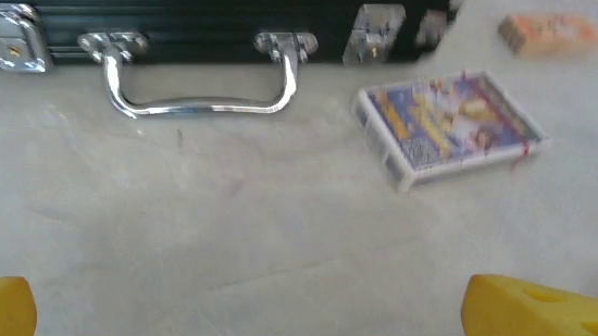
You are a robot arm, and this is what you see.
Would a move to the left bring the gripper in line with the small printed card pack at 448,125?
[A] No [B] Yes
A
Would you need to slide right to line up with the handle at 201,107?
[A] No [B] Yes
A
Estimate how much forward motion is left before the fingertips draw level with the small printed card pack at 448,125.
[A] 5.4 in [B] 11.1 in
A
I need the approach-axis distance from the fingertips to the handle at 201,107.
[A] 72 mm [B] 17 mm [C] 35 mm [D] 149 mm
D
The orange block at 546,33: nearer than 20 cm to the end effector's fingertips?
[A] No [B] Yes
A
